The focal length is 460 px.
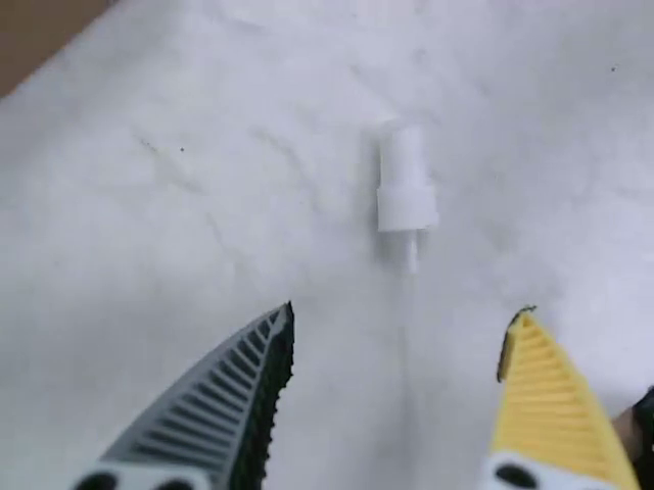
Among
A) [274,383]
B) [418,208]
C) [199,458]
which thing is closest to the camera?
[199,458]

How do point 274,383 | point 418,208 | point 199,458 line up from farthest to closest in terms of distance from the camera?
1. point 418,208
2. point 274,383
3. point 199,458

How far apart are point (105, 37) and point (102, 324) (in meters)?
0.115

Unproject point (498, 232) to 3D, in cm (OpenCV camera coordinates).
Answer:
(7.3, -0.6, 19.8)

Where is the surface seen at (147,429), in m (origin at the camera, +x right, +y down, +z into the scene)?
(-0.033, 0.034, 0.085)

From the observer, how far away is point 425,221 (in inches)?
7.22

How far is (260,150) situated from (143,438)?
12.9cm

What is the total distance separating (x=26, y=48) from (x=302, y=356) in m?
0.153

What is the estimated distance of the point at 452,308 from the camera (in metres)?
0.198

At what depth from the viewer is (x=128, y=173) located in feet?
0.612

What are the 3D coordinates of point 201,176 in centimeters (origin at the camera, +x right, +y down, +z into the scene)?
(-5.1, -2.9, 18.8)

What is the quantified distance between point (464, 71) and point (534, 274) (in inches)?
3.59

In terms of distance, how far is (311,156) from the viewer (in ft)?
0.625

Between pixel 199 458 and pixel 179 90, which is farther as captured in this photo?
pixel 179 90

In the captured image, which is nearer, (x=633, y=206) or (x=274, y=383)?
(x=274, y=383)

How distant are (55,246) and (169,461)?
0.140 meters

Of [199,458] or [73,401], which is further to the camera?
[73,401]

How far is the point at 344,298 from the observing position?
0.195 meters

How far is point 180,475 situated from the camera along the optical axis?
74 millimetres

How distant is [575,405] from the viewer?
9.0 centimetres

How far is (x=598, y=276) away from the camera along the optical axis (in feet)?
0.664

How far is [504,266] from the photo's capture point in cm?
19.9

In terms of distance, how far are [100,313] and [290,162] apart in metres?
0.099
